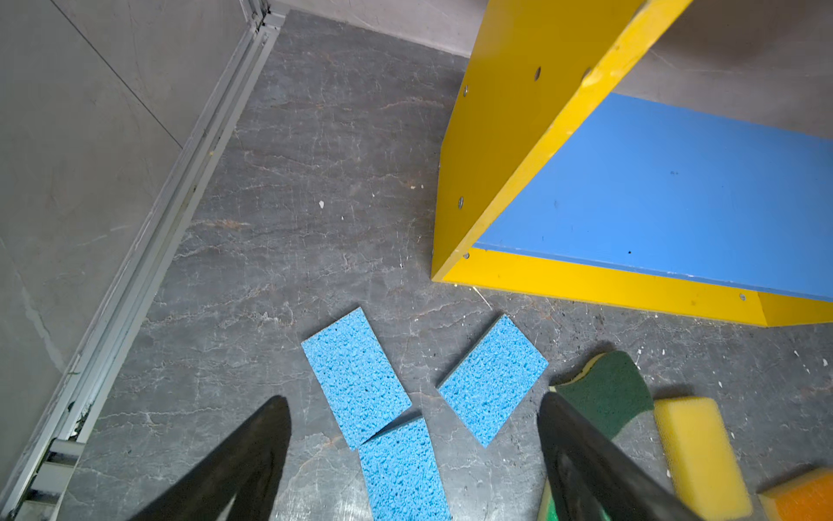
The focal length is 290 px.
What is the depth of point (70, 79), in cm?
28.6
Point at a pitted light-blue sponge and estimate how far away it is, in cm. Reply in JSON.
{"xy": [490, 382], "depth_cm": 34.0}
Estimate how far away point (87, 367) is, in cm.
33.9
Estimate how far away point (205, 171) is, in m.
0.391
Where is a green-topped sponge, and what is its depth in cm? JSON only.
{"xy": [608, 393], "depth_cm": 34.7}
